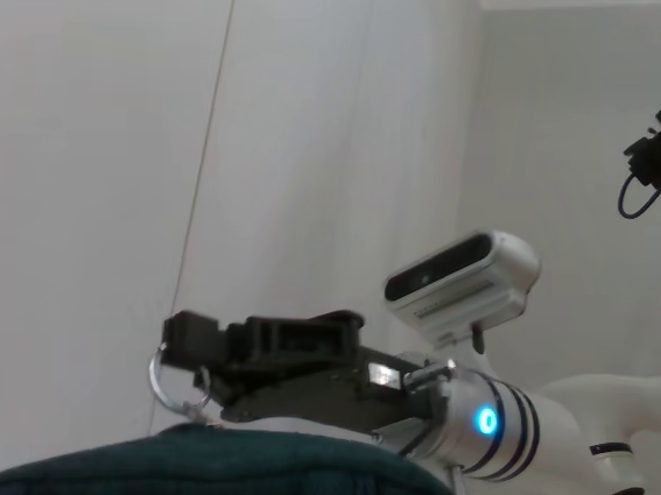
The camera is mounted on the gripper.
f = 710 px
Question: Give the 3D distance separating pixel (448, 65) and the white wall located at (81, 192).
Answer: 3.7 ft

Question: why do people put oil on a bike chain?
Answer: it cuts down friction and helps stop rust.

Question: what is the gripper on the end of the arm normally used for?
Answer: it's used to grab and hold things.

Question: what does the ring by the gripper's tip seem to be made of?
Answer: shiny metal

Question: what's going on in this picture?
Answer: a white robot arm with a black gripper is reaching by some dark green cloth, with pale walls behind it.

